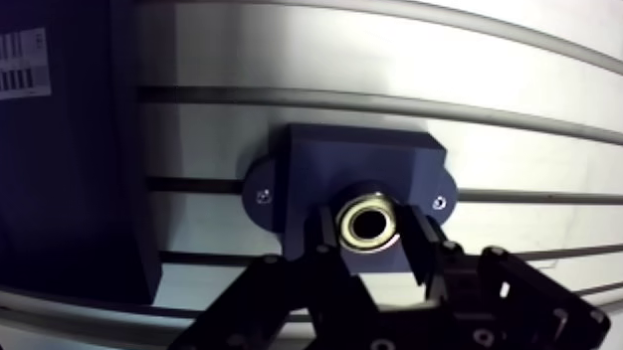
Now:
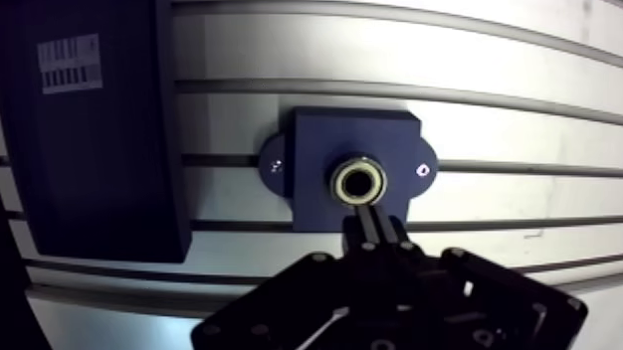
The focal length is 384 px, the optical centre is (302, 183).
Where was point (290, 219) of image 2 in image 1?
[277, 253]
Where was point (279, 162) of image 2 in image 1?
[267, 192]
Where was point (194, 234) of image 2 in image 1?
[164, 266]
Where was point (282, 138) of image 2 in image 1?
[272, 163]
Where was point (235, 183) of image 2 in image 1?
[212, 212]
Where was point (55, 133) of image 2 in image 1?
[2, 148]
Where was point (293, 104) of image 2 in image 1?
[286, 121]
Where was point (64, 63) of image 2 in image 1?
[7, 63]
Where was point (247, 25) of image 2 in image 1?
[228, 18]
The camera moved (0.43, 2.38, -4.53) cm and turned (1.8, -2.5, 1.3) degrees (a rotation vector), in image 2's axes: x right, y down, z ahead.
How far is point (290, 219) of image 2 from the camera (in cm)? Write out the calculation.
Same point in image 1: (277, 253)
Lens distortion: small
Corrected for the turn = (277, 253) rotated by (-1.8, 2.5, -1.3) degrees = (295, 266)
Disparity in y = 266 - 219 = 47 px
Pixels from centre = 266 - 183 = 83 px
Depth = (focal length · move down - pixels from centre · move ahead) / disparity = (384 · 2.38 - 83 · (-4.53)) / 47 = (913.92 - (-375.99)) / 47 = 1289.91 / 47 = 27.4 cm
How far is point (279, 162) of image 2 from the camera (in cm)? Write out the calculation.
Same point in image 1: (267, 192)
Lens distortion: small
Corrected for the turn = (267, 192) rotated by (-1.8, 2.5, -1.3) degrees = (284, 205)
Disparity in y = 205 - 162 = 43 px
Pixels from centre = 205 - 183 = 22 px
Depth = (focal length · move down - pixels from centre · move ahead) / disparity = (384 · 2.38 - 22 · (-4.53)) / 43 = (913.92 - (-99.66)) / 43 = 1013.58 / 43 = 23.6 cm
